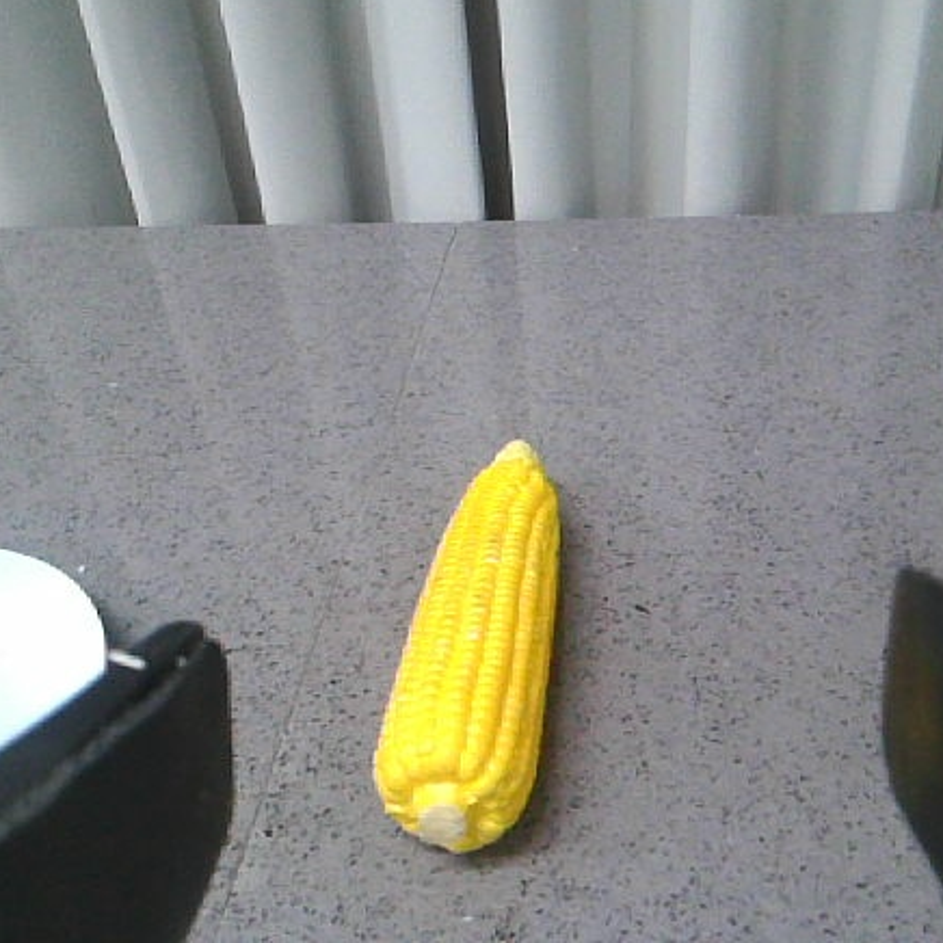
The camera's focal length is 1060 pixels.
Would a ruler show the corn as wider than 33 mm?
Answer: yes
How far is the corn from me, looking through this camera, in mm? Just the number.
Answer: 305
